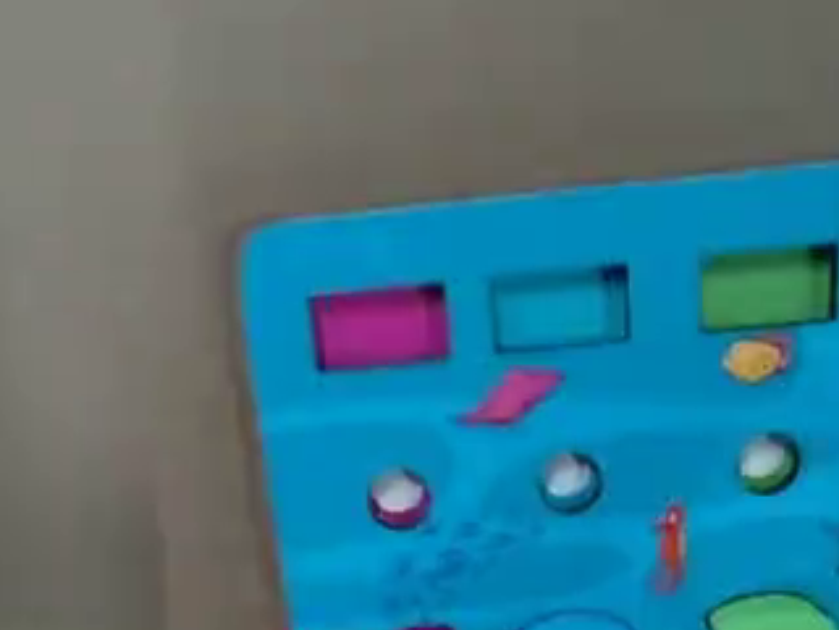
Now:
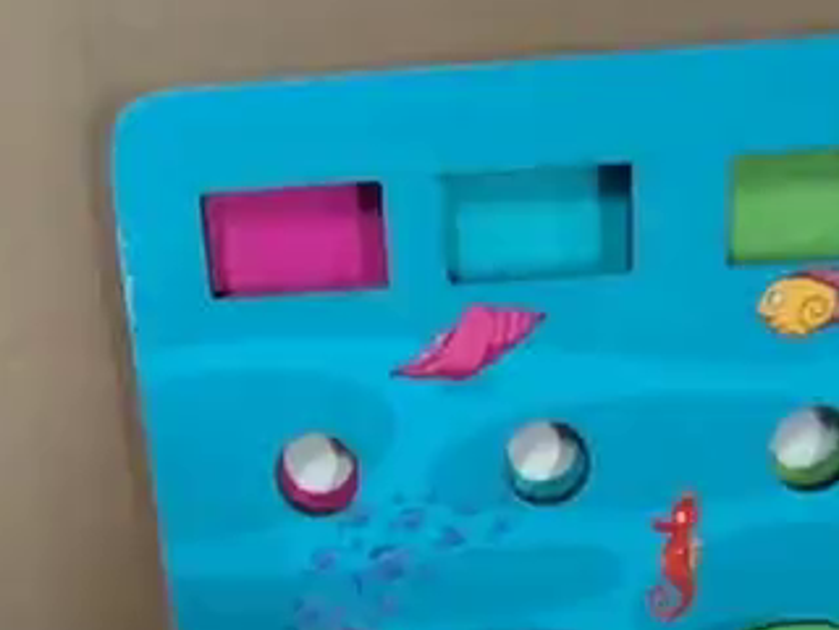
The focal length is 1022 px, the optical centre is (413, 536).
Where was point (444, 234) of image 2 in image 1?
[490, 319]
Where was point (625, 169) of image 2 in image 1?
[623, 267]
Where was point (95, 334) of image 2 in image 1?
[221, 398]
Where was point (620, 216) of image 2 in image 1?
[619, 301]
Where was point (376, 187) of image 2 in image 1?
[440, 286]
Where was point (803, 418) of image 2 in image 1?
[760, 442]
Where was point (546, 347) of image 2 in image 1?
[568, 398]
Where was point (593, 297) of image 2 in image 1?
[602, 361]
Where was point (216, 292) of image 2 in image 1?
[319, 368]
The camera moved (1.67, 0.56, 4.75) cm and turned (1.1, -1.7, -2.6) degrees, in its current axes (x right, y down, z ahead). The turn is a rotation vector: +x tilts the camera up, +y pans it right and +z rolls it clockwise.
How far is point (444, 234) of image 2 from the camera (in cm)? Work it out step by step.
In image 1: (490, 319)
Lens distortion: small
Without the rotation = (490, 319) rotated by (-1.1, 1.7, 2.6) degrees = (530, 343)
Parallax in y = 343 - 234 = 109 px
Pixels from centre = 343 - 536 = -193 px
Depth = (focal length × move down - pixels from centre × move ahead) / parallax = (1022 × 0.56 - (-193) × 4.75) / 109 = (572.32 - (-916.75)) / 109 = 1489.07 / 109 = 13.7 cm
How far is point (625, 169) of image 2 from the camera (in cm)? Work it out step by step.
In image 1: (623, 267)
Lens distortion: small
Without the rotation = (623, 267) rotated by (-1.1, 1.7, 2.6) degrees = (665, 297)
Parallax in y = 297 - 169 = 128 px
Pixels from centre = 297 - 536 = -239 px
Depth = (focal length × move down - pixels from centre × move ahead) / parallax = (1022 × 0.56 - (-239) × 4.75) / 128 = (572.32 - (-1135.25)) / 128 = 1707.57 / 128 = 13.3 cm
